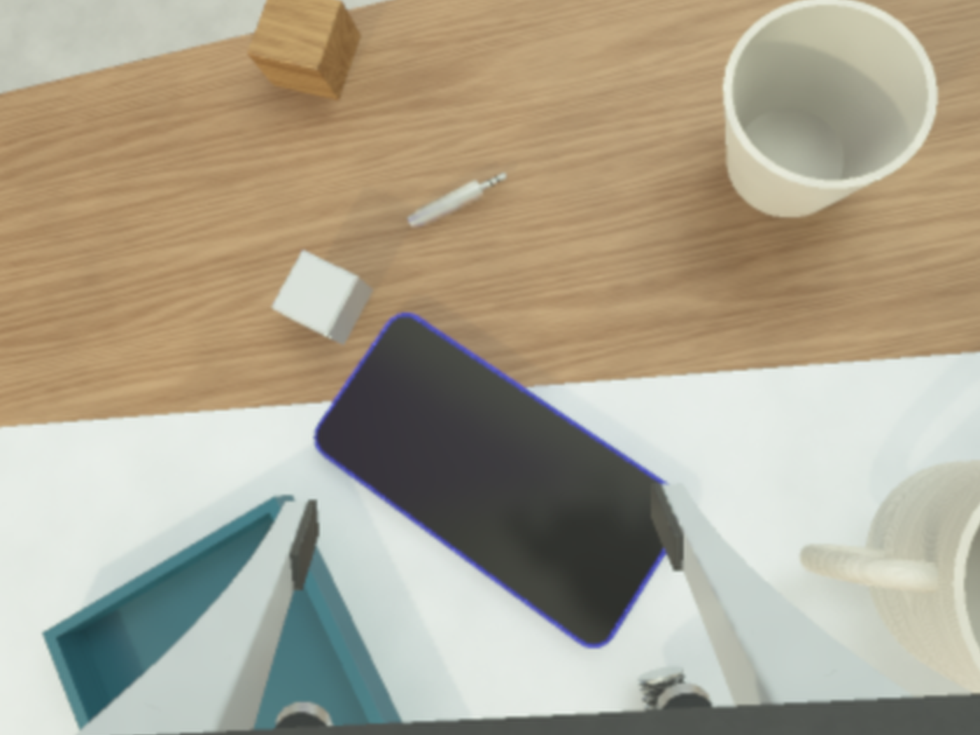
Input: Shift the hand to face the plug: how much over and up or down? Use m. Round it.
Output: left 0.01 m and up 0.00 m
Input: Is the arm lined up on the phone, give or take 0.051 m? (Y/N)
Output: N
Input: how far forward must the claw go to be level with the cube at (x=323, y=297)
Use m. Round it.
Output: 0.26 m
Input: How far are the pincers' tips from the cup at (x=822, y=103)? Use m. Round it.
Output: 0.33 m
Input: closer to the fingers: the spot at (x=645, y=334) or the spot at (x=71, y=465)
Output: the spot at (x=645, y=334)
Input: For the hand to aim right at the cube at (x=304, y=43), up or down according to its camera?
Output: up
Input: quick check: the cube at (x=323, y=297) left or right of the tool tip
Output: left
Input: What side-to-side motion aligns the claw with the cube at (x=304, y=43)? Use m. Round it.
Output: left 0.08 m
